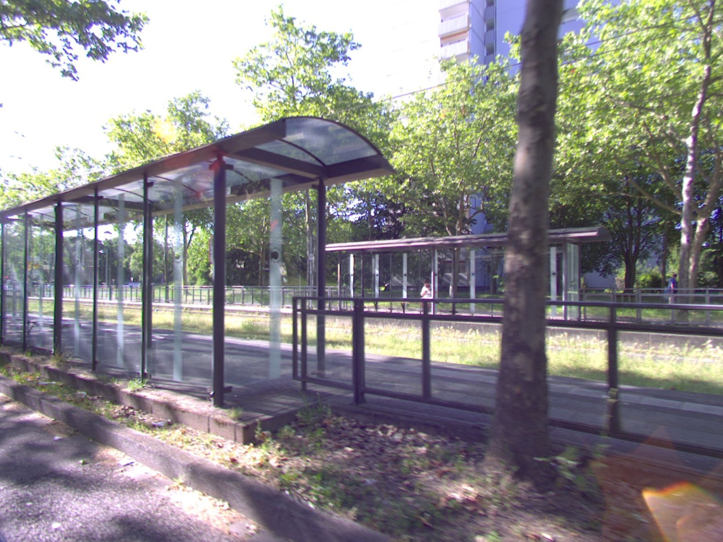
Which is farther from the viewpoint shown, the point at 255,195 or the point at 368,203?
the point at 368,203

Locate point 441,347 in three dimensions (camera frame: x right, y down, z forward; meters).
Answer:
(1.61, 1.51, 9.79)

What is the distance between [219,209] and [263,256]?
54531 mm

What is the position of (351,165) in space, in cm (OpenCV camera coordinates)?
(-11, -116, 535)

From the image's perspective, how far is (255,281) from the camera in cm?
6345

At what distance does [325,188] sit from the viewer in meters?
5.46

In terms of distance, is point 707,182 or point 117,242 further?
point 707,182

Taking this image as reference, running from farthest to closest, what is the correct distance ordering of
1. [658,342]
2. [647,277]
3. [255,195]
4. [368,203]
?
[647,277]
[368,203]
[658,342]
[255,195]

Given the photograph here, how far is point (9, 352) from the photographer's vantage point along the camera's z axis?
25.6ft

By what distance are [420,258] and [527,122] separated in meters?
37.2

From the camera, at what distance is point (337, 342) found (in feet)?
36.3

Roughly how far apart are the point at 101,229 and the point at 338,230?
49.4 meters

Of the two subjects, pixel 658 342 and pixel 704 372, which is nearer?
pixel 704 372

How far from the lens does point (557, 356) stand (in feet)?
26.7

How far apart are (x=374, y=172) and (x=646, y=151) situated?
19.2 m

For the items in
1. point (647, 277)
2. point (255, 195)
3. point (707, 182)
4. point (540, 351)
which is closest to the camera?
point (255, 195)

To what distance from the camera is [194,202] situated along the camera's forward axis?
7354 mm

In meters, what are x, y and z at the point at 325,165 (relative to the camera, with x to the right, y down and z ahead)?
(-0.42, -1.19, 5.49)

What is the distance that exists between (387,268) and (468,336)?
31.7 meters

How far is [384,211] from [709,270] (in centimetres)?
2816

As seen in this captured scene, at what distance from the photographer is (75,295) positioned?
254 inches

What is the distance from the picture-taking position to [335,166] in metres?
5.48

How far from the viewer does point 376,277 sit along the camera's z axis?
737 inches
